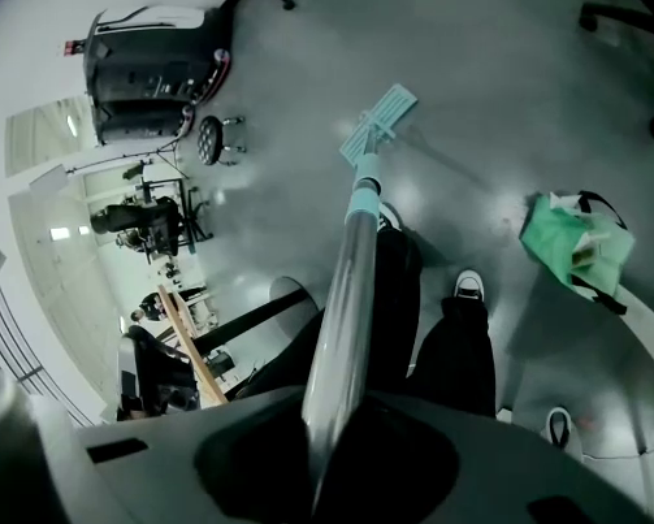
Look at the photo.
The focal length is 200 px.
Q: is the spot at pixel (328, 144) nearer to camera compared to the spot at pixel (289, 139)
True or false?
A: True.
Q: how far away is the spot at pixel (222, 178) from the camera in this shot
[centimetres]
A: 160
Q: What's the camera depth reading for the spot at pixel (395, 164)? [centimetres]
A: 72
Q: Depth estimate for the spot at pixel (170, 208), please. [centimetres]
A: 172
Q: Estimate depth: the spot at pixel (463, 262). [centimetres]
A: 64
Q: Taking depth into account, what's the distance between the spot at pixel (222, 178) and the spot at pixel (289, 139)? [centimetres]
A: 92
